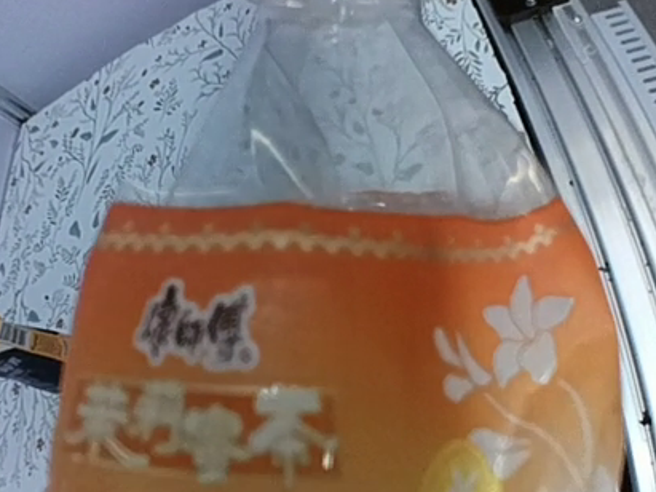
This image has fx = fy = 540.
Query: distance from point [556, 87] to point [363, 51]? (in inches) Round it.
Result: Somewhere around 16 in.
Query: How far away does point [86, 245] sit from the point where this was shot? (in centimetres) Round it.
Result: Close to 59 cm.
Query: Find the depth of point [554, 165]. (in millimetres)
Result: 381 mm.
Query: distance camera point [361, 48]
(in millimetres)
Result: Roughly 65 mm.
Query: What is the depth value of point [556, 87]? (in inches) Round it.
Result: Approximately 16 in.
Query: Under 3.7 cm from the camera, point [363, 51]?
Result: no
